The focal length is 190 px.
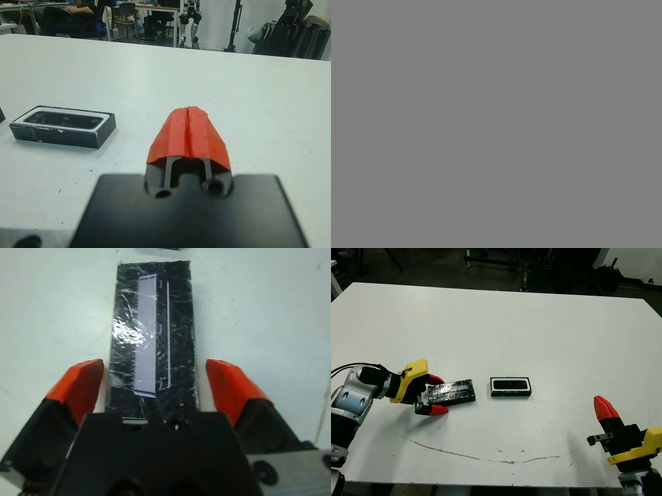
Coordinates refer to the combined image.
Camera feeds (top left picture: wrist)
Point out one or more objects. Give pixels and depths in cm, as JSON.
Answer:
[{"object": "box", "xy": [62, 125], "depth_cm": 23.6}]

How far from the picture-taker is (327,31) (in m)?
1.587

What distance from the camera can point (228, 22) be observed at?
270.6 centimetres

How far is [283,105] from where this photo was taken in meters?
0.323

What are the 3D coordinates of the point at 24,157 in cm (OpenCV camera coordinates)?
(-14.9, 3.6, 22.0)

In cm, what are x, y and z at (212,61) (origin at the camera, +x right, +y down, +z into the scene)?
(12.9, -17.0, 52.7)

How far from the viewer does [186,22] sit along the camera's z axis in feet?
7.384

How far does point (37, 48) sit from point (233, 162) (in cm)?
64.6

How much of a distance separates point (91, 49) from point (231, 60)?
41.3 centimetres

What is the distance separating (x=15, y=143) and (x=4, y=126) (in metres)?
0.049

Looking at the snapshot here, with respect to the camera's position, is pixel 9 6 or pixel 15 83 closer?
pixel 15 83

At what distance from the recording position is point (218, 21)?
275.5 centimetres

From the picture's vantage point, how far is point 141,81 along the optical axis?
40.5 cm

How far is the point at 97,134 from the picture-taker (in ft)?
0.738

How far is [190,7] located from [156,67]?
2.098 metres

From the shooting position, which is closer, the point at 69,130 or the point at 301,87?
the point at 69,130

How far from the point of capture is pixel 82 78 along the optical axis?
0.412 m

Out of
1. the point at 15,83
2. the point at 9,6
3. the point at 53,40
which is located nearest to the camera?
the point at 15,83
